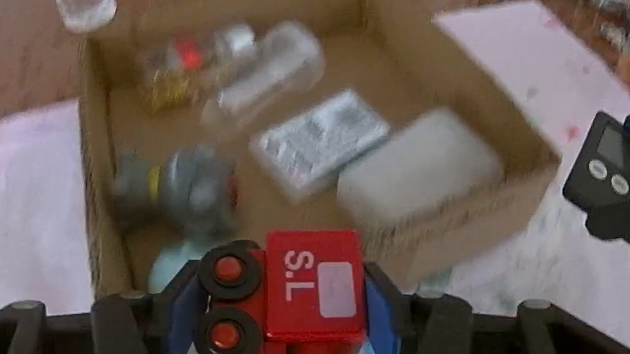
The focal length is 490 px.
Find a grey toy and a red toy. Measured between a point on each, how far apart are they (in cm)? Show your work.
Grey toy: pixel (191, 189), depth ≈ 26.7 cm
Red toy: pixel (283, 324), depth ≈ 12.7 cm
Offset in the image plane ≈ 5.7 cm
Depth offset = 26.7 − 12.7 = 14.0 cm
Total distance = √(offset in the image plane² + depth offset²) = √(5.7² + 14.0²) = 15.1 cm
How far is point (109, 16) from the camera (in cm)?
48.7
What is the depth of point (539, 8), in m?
0.492
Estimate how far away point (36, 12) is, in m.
0.509
